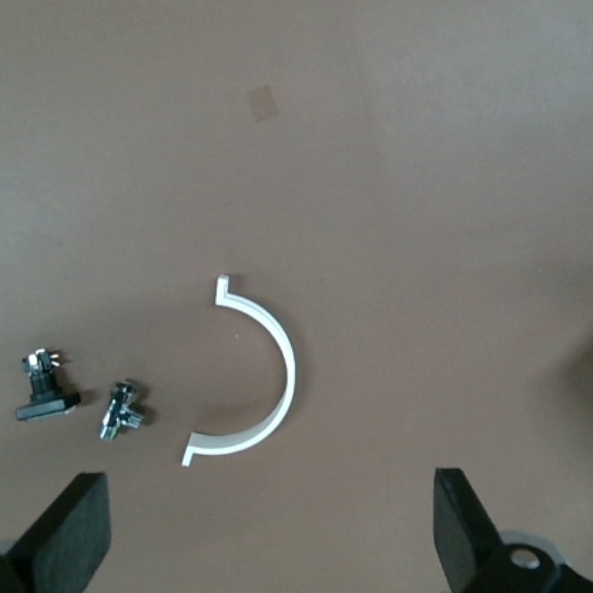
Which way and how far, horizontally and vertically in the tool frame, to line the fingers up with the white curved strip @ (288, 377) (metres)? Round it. 0.01 m to the left, then 0.07 m down
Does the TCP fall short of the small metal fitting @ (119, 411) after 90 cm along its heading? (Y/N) N
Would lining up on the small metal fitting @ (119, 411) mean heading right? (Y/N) N
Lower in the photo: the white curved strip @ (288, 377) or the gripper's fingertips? the gripper's fingertips
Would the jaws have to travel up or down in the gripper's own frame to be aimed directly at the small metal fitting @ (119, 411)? down
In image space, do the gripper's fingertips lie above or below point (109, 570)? above
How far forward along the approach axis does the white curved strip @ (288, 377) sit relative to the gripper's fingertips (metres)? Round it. about 0.38 m
